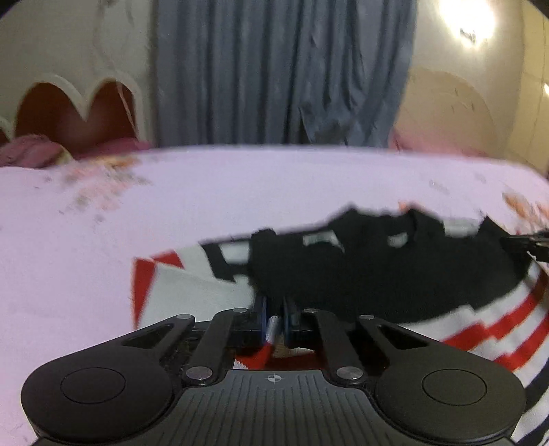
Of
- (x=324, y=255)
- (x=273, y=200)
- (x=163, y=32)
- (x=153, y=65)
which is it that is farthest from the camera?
(x=153, y=65)

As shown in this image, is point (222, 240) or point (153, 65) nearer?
point (222, 240)

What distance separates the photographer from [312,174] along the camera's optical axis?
357mm

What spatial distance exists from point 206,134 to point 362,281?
4.415 feet

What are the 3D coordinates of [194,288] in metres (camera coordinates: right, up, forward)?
(-0.057, -0.035, 0.171)

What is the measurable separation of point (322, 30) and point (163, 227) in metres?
1.39

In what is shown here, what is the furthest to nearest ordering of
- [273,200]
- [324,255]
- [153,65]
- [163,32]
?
[153,65]
[163,32]
[273,200]
[324,255]

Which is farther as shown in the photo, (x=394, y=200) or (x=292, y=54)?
(x=292, y=54)

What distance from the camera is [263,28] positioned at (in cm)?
100.8

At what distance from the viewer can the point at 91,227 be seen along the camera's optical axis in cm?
23.1

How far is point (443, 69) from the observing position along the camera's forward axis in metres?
1.28

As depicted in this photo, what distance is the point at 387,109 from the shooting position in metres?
1.28

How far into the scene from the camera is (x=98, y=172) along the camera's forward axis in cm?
32.6

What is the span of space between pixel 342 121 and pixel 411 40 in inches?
29.23

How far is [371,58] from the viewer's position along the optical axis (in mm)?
1084

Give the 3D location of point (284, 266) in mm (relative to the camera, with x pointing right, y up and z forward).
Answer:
(6, -21, 185)

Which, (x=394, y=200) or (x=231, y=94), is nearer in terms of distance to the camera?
(x=394, y=200)

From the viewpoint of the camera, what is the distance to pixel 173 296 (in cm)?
16.4

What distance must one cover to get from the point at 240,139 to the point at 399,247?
4.255 feet

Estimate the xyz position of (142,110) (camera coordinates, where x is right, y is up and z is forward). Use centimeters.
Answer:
(-74.3, 70.5, 115.6)

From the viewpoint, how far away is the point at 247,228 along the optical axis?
249 mm

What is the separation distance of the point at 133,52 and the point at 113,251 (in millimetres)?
1417

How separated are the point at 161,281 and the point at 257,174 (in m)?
0.22
